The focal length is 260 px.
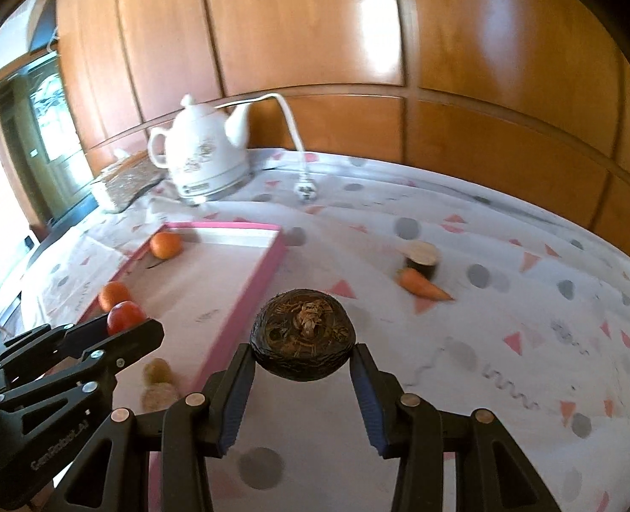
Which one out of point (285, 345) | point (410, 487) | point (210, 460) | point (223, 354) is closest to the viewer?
point (410, 487)

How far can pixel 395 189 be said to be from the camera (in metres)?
0.384

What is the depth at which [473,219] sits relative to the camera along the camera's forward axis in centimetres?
32.5

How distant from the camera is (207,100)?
501mm

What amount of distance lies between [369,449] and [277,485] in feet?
0.215

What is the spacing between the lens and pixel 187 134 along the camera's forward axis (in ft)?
1.202

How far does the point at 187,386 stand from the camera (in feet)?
0.566

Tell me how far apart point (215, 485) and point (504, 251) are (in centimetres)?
35.8

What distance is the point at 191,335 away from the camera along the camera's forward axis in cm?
21.3

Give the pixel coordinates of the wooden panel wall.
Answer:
[477,68]

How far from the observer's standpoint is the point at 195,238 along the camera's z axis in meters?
0.324

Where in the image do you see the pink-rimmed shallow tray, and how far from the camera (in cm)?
[223,226], 30.3 cm

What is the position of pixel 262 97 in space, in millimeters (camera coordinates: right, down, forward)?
(-97, -313, 437)

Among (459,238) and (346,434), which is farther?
(459,238)

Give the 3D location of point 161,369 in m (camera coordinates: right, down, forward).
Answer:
(-0.119, 0.087, 0.164)

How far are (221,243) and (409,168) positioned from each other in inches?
12.19

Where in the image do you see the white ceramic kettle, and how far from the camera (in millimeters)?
[206, 153], 382 millimeters

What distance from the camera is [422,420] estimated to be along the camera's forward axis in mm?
61

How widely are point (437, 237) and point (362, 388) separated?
239mm

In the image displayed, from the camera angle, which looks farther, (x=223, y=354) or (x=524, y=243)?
(x=524, y=243)
